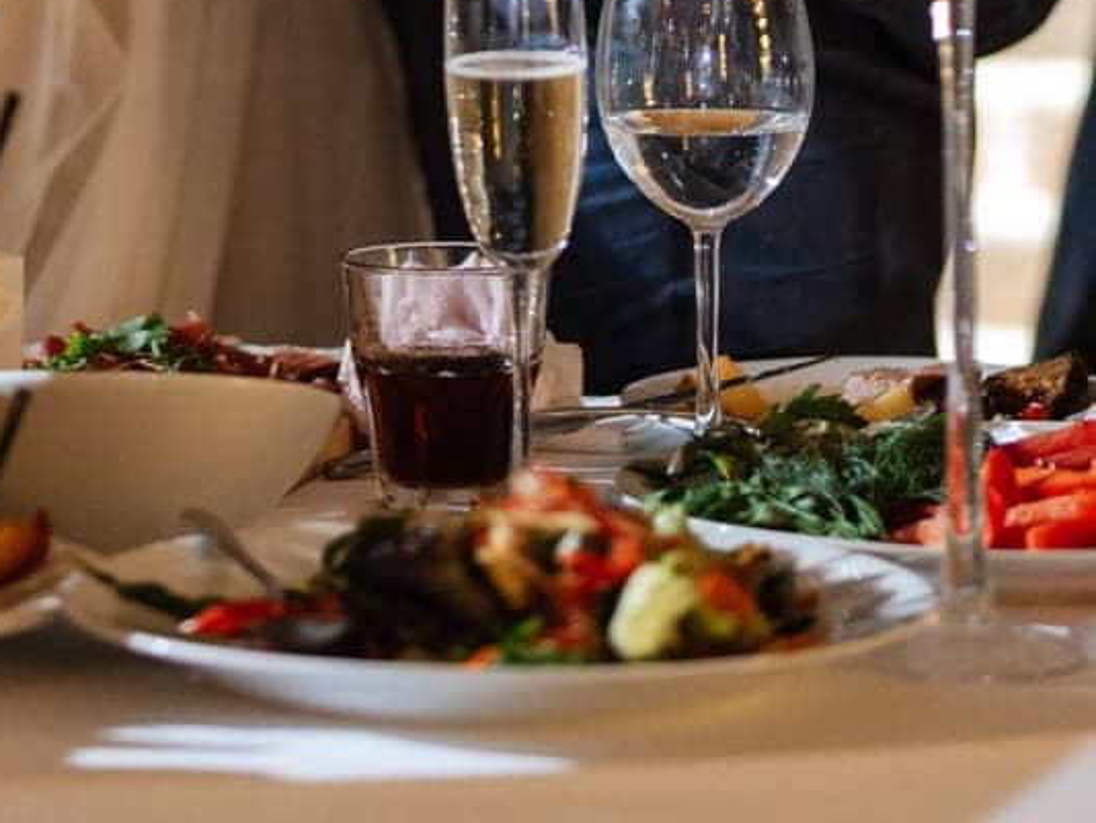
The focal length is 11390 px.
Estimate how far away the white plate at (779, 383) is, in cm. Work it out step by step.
Endpoints: (621, 395), (941, 375)
Real span ≈ 12.1 cm
Apparent span = sqrt((941 - 621)^2 + (395 - 375)^2) = 321 px
Distance = focal length * real span / apparent span = 11390 * 12.1 / 321 = 429.3 cm
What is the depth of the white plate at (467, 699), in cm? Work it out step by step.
Endpoints: (60, 600), (918, 639)
Real span ≈ 28.9 cm
Apparent span = sqrt((918 - 60)^2 + (639 - 600)^2) = 859 px
Distance = focal length * real span / apparent span = 11390 * 28.9 / 859 = 383.2 cm
